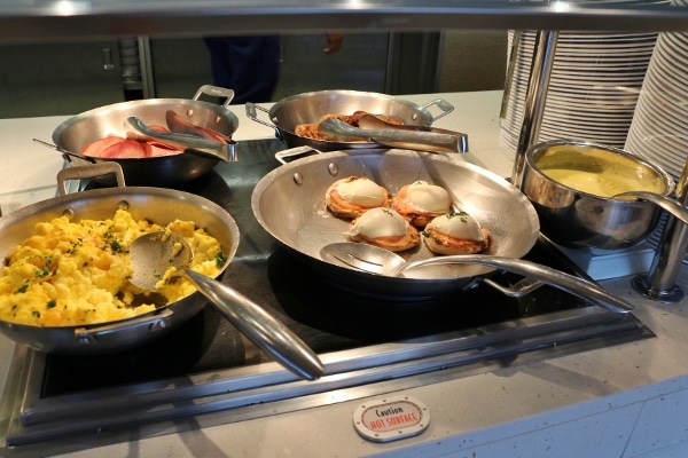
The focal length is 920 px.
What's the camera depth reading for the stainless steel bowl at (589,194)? 37.3 inches.
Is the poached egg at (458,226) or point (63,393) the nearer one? Point (63,393).
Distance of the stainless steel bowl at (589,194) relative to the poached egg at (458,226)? 5.5 inches.
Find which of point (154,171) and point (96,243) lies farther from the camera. Point (154,171).
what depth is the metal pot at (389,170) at 44.1 inches.
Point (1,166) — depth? 46.4 inches.
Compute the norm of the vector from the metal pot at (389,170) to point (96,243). 14.8 inches.
